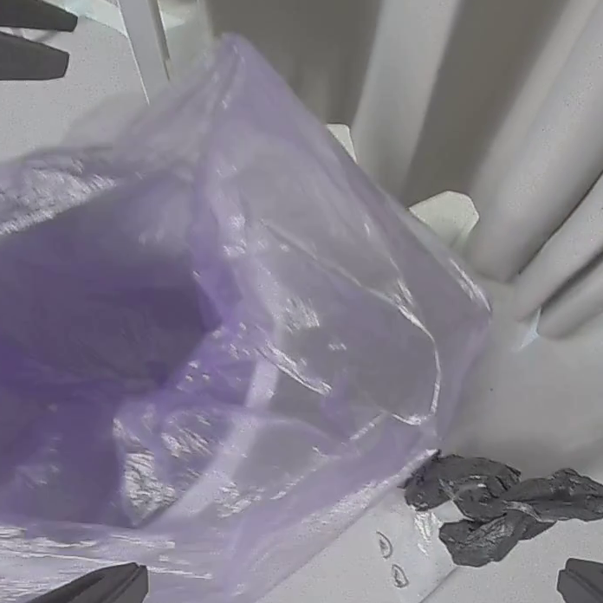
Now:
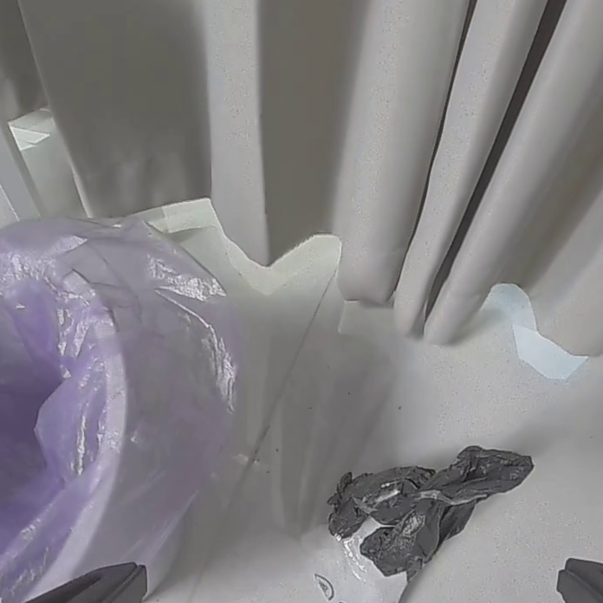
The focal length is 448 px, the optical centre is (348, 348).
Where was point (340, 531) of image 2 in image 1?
[416, 503]
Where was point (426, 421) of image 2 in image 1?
[513, 408]
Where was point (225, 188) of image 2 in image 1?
[371, 122]
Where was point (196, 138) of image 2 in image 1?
[349, 60]
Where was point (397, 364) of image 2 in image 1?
[498, 343]
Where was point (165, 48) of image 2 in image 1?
out of view
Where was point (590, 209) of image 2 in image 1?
out of view
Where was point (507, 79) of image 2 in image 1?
out of view
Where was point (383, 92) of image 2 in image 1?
[583, 81]
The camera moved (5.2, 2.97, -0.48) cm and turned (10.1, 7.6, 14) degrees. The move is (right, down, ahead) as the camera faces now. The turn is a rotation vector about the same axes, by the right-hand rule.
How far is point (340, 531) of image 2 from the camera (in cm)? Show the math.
In image 1: (416, 503)
Lens distortion: too large to triangulate
Estimated depth: about 32.5 cm
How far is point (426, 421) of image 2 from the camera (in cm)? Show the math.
In image 1: (513, 408)
Lens distortion: too large to triangulate
Estimated depth: about 45.6 cm
